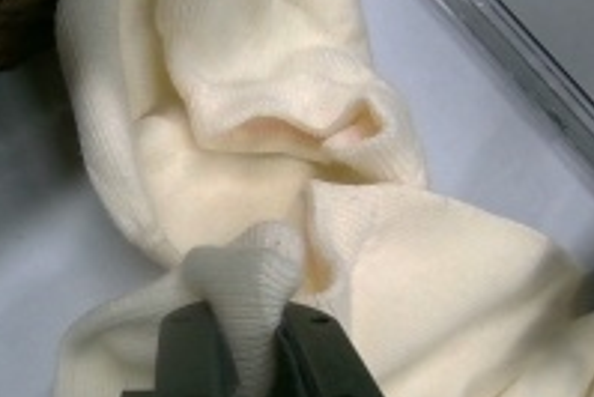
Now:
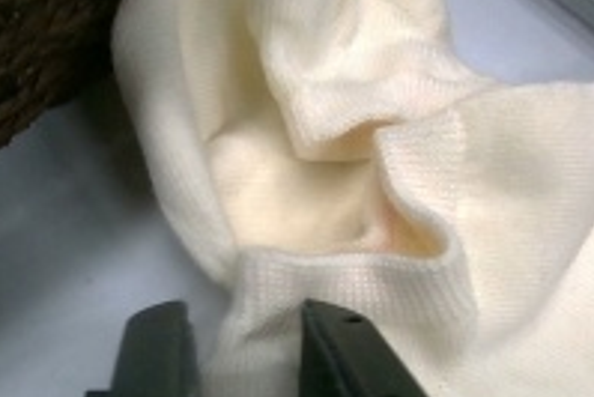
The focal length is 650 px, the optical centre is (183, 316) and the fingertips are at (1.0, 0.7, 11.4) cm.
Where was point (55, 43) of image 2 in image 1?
[5, 16]
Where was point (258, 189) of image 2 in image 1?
[179, 170]
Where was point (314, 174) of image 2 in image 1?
[215, 162]
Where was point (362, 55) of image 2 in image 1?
[270, 58]
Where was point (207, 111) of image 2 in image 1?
[139, 92]
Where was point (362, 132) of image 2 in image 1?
[253, 129]
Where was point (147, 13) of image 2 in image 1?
out of view
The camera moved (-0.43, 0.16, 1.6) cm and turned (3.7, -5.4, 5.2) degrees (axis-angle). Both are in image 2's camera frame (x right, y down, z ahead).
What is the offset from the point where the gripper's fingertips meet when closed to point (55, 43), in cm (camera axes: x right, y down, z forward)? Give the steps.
Match in image 1: (5, 16)
Lens distortion: small
With the camera's turn undone = (5, 16) rotated by (-3.7, 5.4, -5.2) degrees = (50, 85)
Parallax in y = 85 - 43 = 42 px
Pixels from centre = 85 - 316 = -231 px
Depth = (focal length * move down - pixels from centre * move ahead) / parallax = (650 * 0.16 - (-231) * 1.6) / 42 = (104 - (-369.6)) / 42 = 473.6 / 42 = 11.3 cm
Right of the camera = (x - centre x) * depth / focal length = (55 - 183) * 11.3 / 650 = -2.2 cm
Down from the camera = (y - centre y) * depth / focal length = (43 - 316) * 11.3 / 650 = -4.7 cm
Offset = (right, down, depth) - fingertips = (-2.2, -4.7, 11.3) - (1.0, 0.7, 11.4) = (-3.2, -5.4, -0.1) cm
If I closed now, would that point be between the fingertips? no
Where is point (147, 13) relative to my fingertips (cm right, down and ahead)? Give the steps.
Match in image 1: out of view, so can't triangulate
Estimated depth: about 9.5 cm
Right of the camera = (x - centre x) * depth / focal length = (147 - 183) * 9.5 / 650 = -0.5 cm
Down from the camera = (y - centre y) * depth / focal length = (13 - 316) * 9.5 / 650 = -4.4 cm
Offset = (right, down, depth) - fingertips = (-0.5, -4.4, 9.5) - (1.0, 0.7, 11.4) = (-1.5, -5.1, -1.9) cm
If I closed now, would that point be between the fingertips? no
